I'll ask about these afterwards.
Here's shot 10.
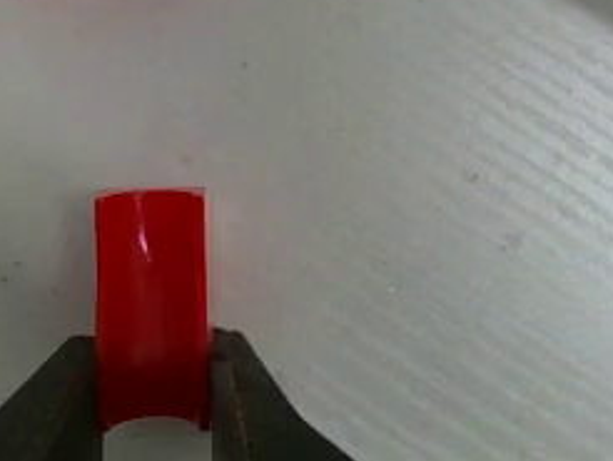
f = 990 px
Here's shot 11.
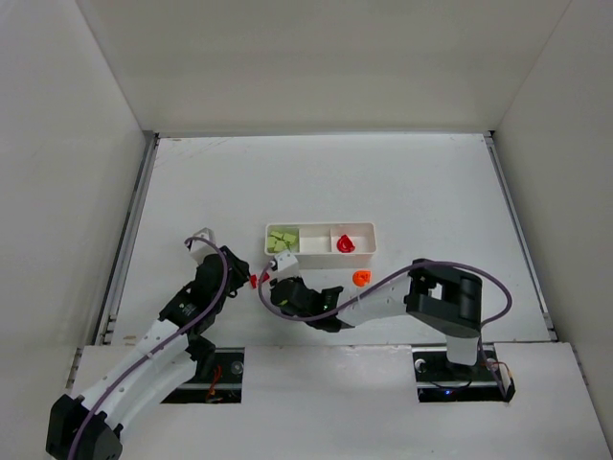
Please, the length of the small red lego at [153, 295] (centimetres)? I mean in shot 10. Approximately 3.3 centimetres
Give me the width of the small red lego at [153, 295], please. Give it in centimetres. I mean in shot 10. Approximately 1.6 centimetres
